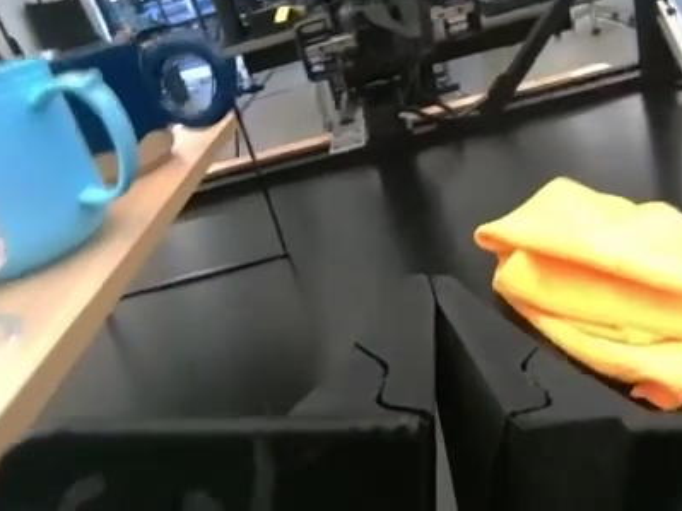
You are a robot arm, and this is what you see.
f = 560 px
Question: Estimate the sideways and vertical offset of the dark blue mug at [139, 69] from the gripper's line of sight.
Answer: 6.9 inches left / 0.7 inches up

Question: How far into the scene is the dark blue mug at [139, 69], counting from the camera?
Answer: 14.6 inches

